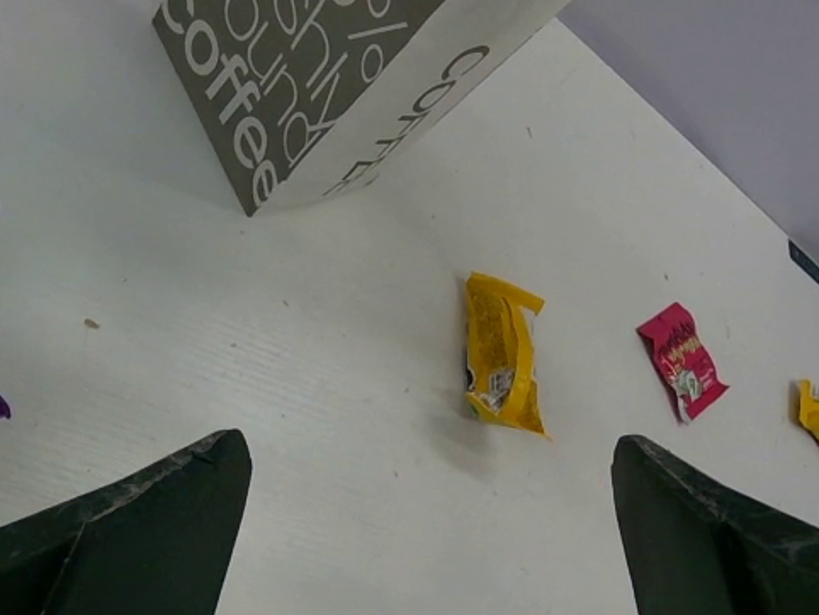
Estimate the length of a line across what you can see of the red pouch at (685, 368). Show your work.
Actual span ≈ 10.2 cm
Edge pixels: (657, 314), (706, 407)
Span in pixels = sqrt((706 - 657)^2 + (407 - 314)^2) = 105 px
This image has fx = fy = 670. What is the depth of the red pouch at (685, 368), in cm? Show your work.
Distance = focal length * actual span / span in pixels = 670 * 10.2 / 105 = 65.1 cm
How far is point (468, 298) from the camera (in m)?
0.476
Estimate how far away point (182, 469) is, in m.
0.117
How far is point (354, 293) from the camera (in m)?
0.424
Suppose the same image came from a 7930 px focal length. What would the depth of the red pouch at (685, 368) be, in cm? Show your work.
Distance = focal length * actual span / span in pixels = 7930 * 10.2 / 105 = 770.3 cm
